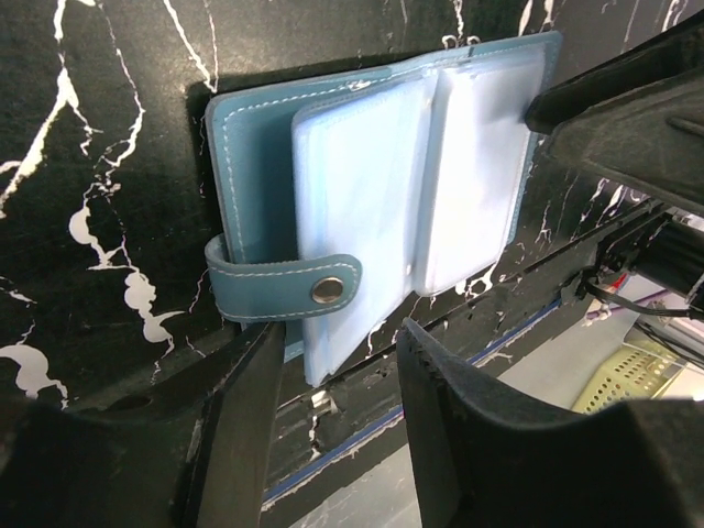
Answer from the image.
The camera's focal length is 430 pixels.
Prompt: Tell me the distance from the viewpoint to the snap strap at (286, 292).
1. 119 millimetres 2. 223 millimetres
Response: 1

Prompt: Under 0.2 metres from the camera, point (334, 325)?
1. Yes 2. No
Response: 1

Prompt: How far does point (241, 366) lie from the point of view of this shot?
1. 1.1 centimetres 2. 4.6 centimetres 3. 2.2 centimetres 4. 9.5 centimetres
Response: 4

